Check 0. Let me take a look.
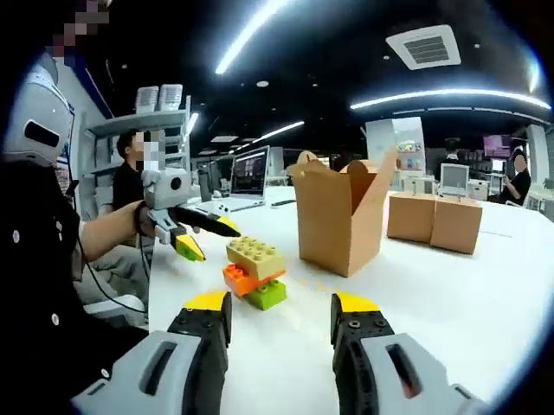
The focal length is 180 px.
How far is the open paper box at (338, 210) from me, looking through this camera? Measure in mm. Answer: 205
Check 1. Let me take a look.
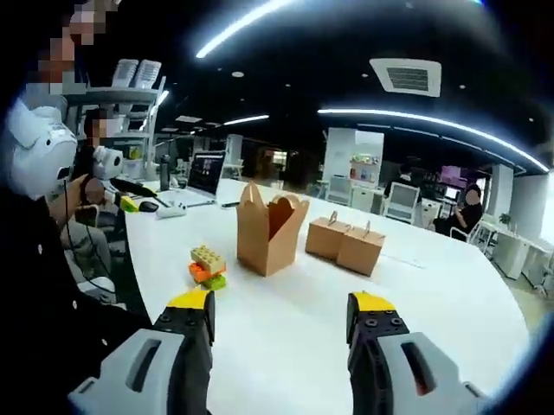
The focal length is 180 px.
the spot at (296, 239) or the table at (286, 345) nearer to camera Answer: table at (286, 345)
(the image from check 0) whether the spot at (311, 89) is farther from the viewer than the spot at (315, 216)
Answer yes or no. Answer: Yes.
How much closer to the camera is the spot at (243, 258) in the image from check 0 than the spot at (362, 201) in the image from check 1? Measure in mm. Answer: 2899
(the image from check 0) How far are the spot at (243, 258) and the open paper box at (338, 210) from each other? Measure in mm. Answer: 119
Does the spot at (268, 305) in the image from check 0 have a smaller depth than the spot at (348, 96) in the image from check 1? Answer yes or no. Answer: Yes.
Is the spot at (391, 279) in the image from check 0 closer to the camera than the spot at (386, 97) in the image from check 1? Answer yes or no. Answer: Yes.
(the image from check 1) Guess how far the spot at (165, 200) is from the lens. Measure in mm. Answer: 783
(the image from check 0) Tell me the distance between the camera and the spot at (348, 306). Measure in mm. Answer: 83
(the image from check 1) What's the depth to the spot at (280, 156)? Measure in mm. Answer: 5482
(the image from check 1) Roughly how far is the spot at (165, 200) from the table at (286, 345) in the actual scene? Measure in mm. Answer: 858
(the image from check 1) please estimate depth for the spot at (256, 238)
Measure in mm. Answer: 345
